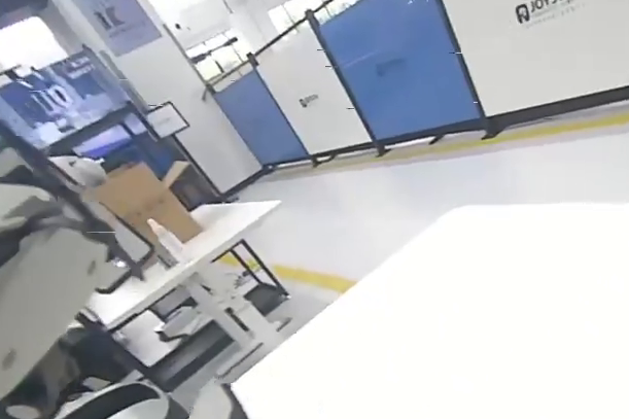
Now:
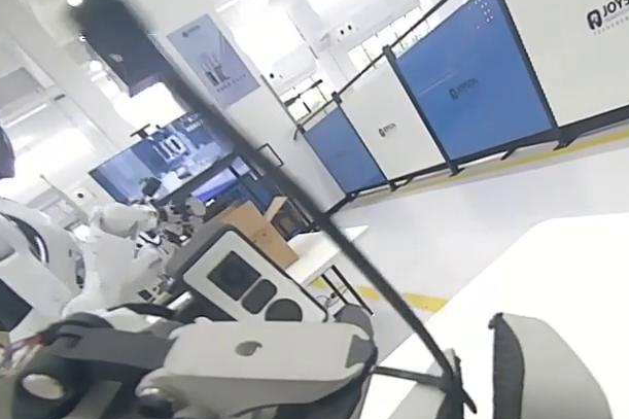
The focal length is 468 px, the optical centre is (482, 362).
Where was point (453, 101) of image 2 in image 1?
[380, 78]
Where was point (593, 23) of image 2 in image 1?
[521, 16]
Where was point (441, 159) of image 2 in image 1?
[366, 137]
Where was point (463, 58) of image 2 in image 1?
[392, 34]
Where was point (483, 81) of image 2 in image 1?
[411, 62]
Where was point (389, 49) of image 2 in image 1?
[312, 14]
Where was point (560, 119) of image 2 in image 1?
[488, 110]
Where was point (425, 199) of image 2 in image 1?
[349, 178]
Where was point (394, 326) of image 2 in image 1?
[306, 309]
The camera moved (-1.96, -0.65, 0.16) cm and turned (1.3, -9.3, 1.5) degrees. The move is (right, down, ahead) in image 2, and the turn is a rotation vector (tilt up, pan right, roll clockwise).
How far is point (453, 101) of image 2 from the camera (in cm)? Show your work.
In image 1: (380, 78)
Lens distortion: small
Without the rotation = (380, 78) rotated by (-1.3, 9.3, -1.5) degrees = (451, 100)
Parallax in x = 451 - 453 = -2 px, too small to triangulate
Estimated depth: about 326.3 cm
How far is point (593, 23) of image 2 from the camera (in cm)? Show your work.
In image 1: (521, 16)
Lens distortion: small
Without the rotation = (521, 16) rotated by (-1.3, 9.3, -1.5) degrees = (589, 22)
Parallax in x = 589 - 593 = -4 px, too small to triangulate
Estimated depth: about 233.4 cm
